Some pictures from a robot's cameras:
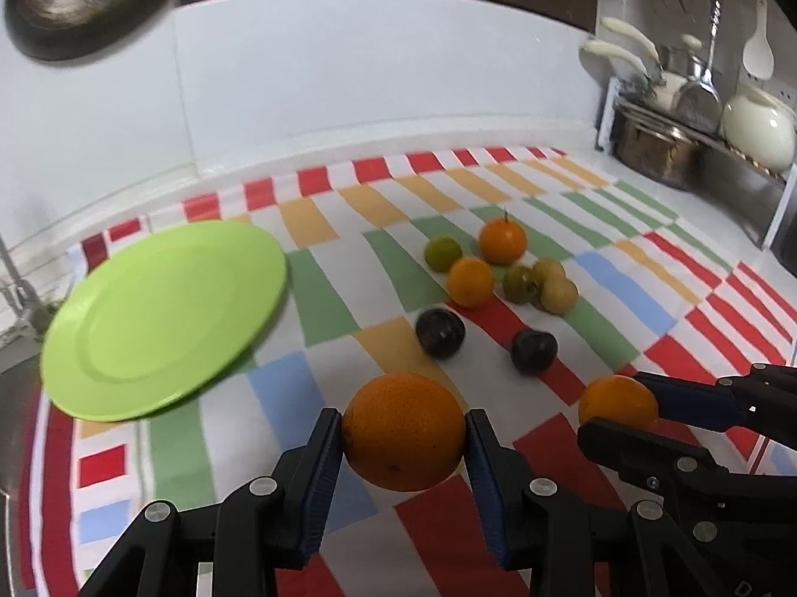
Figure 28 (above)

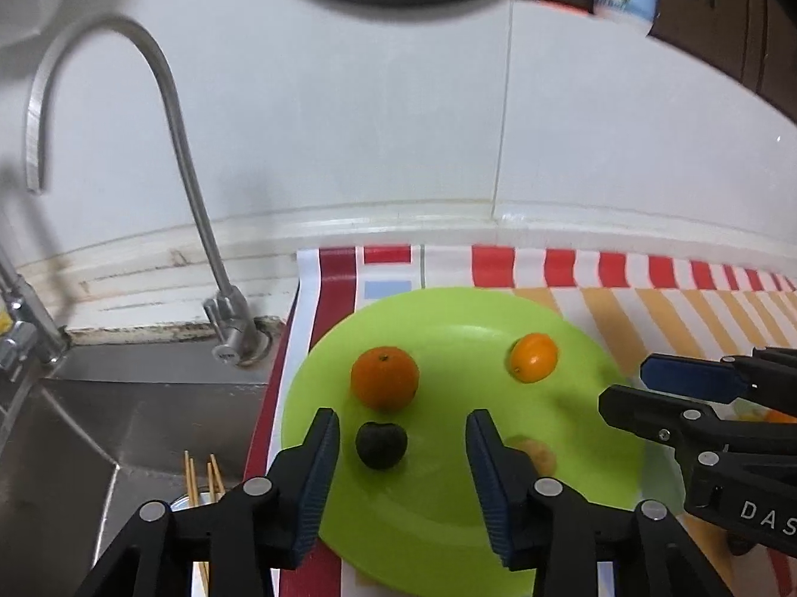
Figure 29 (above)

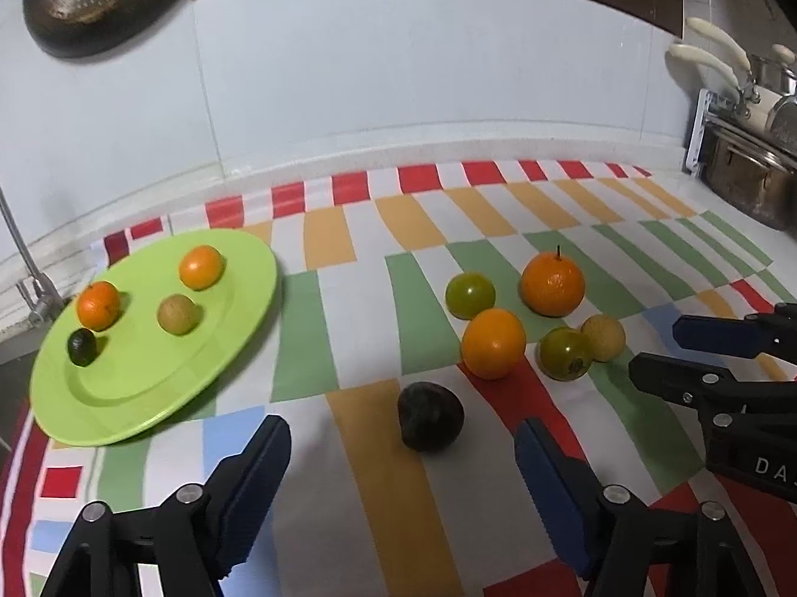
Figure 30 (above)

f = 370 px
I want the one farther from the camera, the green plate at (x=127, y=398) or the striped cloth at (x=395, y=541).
The green plate
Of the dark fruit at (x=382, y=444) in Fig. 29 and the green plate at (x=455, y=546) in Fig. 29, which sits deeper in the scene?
The dark fruit
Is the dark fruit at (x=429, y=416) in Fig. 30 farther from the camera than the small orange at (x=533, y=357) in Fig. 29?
Nope
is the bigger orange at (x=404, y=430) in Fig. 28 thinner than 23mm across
Nope
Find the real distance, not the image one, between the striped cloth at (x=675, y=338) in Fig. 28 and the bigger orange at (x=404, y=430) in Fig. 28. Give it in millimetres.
252mm
